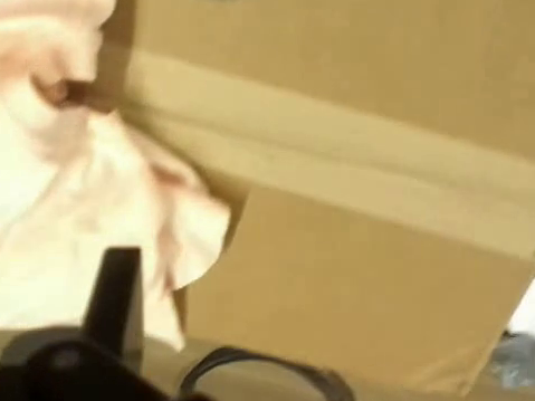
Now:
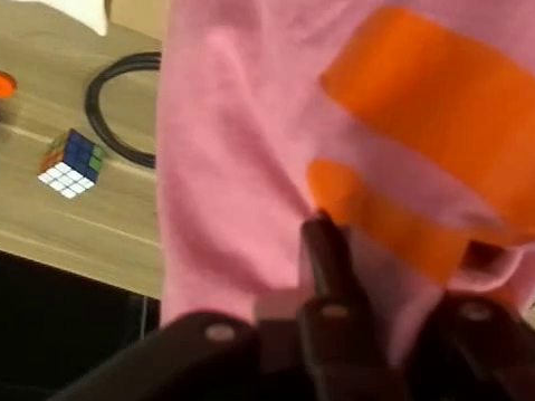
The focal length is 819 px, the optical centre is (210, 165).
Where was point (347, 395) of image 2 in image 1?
on the gripper
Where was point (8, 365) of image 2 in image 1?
out of view
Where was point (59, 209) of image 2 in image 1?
out of view
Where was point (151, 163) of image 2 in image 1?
out of view
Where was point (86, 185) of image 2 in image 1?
out of view
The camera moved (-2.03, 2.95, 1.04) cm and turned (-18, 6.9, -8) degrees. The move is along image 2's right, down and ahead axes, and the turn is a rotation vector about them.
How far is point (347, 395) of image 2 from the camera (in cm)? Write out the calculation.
Same point in image 1: it moves with the camera, so can't triangulate
Estimated depth ≈ 9.8 cm
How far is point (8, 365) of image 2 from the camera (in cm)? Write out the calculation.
Same point in image 1: out of view, so can't triangulate
Estimated depth ≈ 250.5 cm
